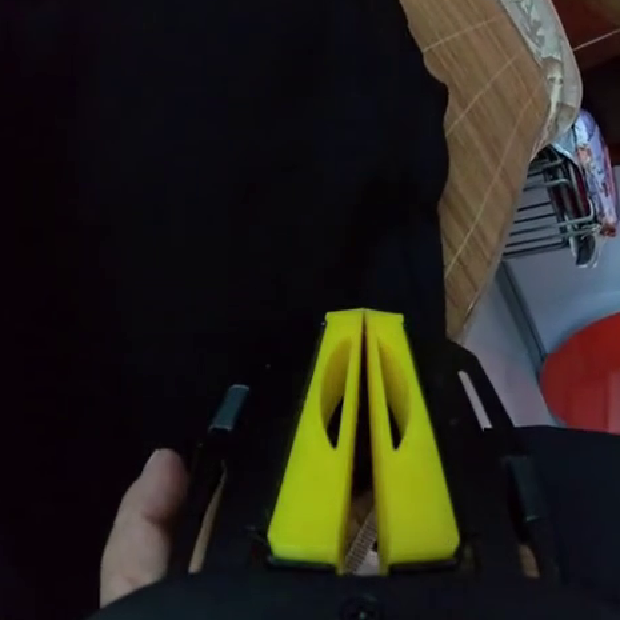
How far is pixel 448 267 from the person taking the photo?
0.865ft

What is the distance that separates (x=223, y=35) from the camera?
15.3cm

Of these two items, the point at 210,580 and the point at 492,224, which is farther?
the point at 492,224

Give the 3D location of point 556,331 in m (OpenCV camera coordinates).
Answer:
(1.206, 0.098, 1.590)

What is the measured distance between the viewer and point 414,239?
219 millimetres

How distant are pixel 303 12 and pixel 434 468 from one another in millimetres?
236

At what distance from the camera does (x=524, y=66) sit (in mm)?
496

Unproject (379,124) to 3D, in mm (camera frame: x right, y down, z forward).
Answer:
(39, -111, 207)

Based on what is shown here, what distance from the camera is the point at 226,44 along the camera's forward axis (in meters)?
0.154

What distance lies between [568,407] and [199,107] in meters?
2.467

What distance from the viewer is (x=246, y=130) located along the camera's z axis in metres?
0.160

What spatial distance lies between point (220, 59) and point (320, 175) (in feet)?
0.248

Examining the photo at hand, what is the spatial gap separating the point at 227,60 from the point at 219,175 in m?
0.060

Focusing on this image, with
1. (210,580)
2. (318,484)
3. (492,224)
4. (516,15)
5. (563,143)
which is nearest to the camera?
(210,580)

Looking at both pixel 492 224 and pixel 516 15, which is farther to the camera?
pixel 516 15

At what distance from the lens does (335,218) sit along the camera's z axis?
0.187 metres

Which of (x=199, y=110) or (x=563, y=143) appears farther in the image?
(x=563, y=143)

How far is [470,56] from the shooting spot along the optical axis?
360mm

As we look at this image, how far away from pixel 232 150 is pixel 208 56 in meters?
0.049

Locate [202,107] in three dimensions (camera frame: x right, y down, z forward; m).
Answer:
(-0.049, -0.088, 0.149)

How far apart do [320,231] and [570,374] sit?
2.079 meters

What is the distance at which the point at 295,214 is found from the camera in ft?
0.574

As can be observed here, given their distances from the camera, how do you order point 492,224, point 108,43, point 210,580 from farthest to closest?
point 492,224, point 108,43, point 210,580
